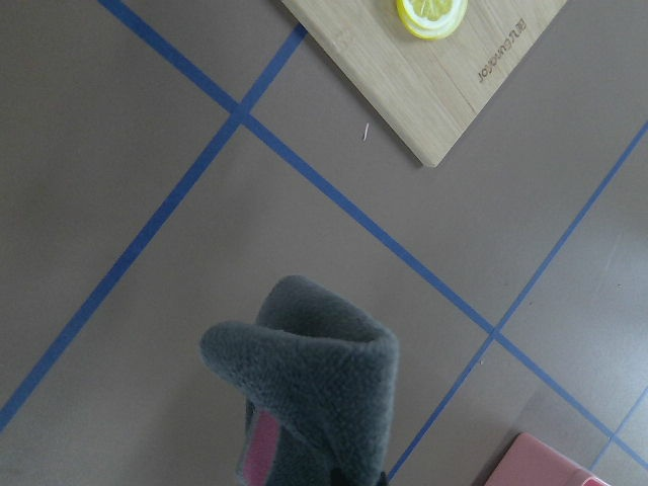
* **distant one of the spot at (x=312, y=184), the spot at (x=466, y=369):** the spot at (x=466, y=369)
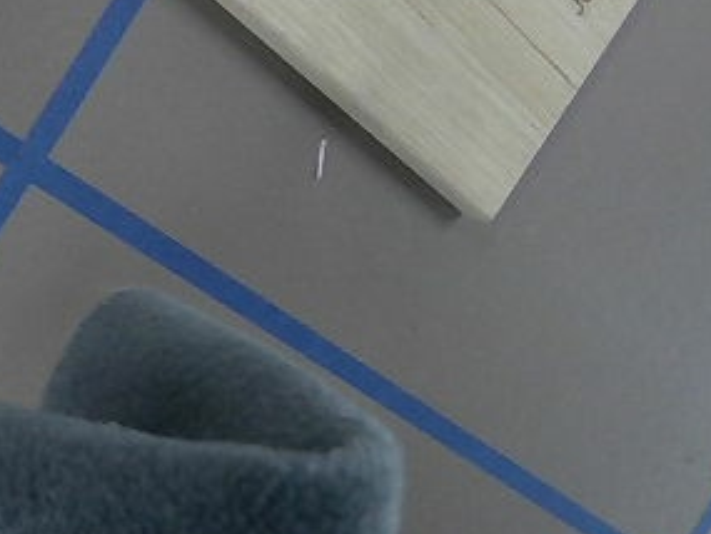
* **distant one of the spot at (x=634, y=280), the spot at (x=367, y=218):** the spot at (x=634, y=280)
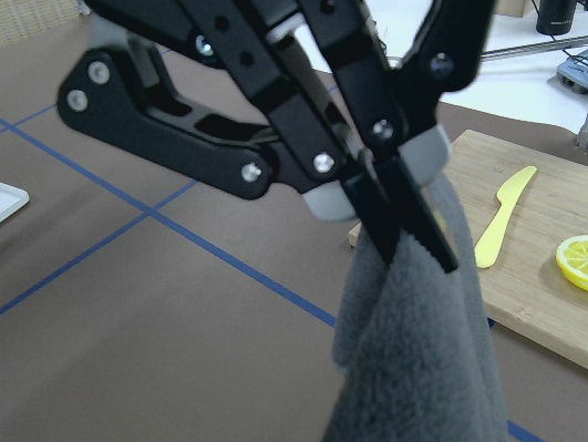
* **distant one of the spot at (x=57, y=396), the spot at (x=398, y=177):** the spot at (x=57, y=396)
